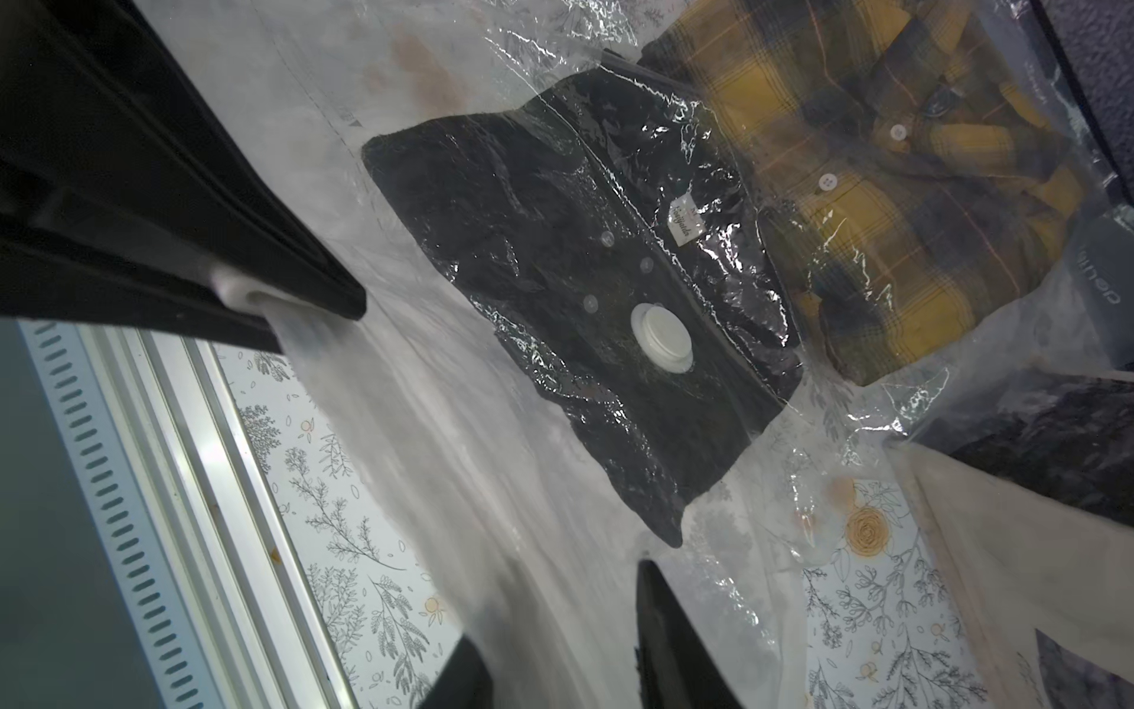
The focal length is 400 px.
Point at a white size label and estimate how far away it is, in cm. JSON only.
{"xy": [687, 227], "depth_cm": 29.8}
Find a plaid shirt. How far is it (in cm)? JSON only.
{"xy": [919, 190], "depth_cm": 29.7}
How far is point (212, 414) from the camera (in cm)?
32.2
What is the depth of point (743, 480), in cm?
33.8
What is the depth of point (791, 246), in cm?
30.5
